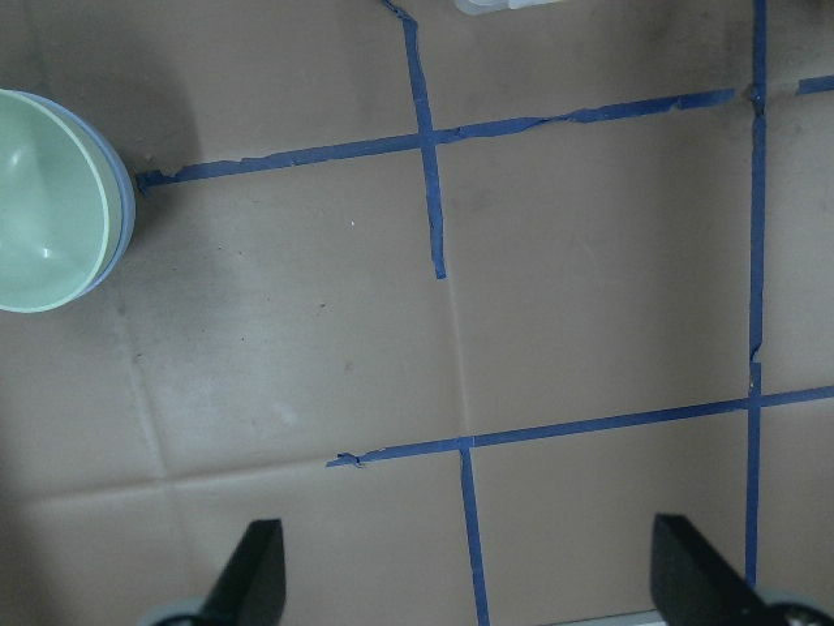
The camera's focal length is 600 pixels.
Question: In the picture from the camera on the wrist, what's the up/down difference between the green bowl at (x=46, y=214) and the gripper's direction line? Measure in centimeters.
Answer: up 10.3

Question: Lateral shift needed to align the end effector with the green bowl at (x=46, y=214)? Measure in centimeters.
Answer: left 27.7

Question: tcp to the green bowl at (x=46, y=214) along the approach axis, how far
Measure in centimeters.
Answer: 27.6

